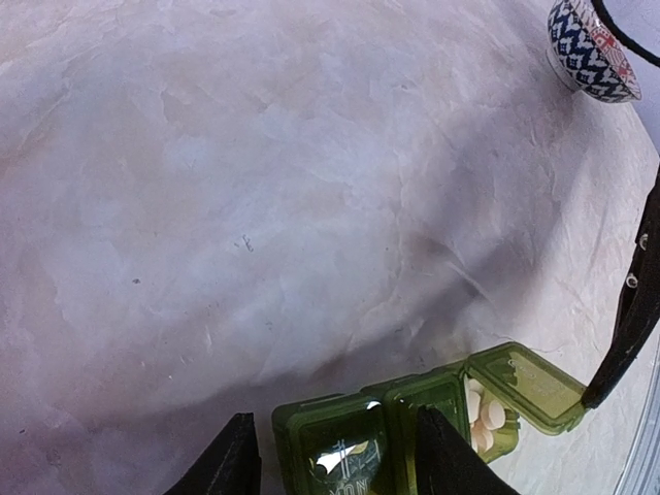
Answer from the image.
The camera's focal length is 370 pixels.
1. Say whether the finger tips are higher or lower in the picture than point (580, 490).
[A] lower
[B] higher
B
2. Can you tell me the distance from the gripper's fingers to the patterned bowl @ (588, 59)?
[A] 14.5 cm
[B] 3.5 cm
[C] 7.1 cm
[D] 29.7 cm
D
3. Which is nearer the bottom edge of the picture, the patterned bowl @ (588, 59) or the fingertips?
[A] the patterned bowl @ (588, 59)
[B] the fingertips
B
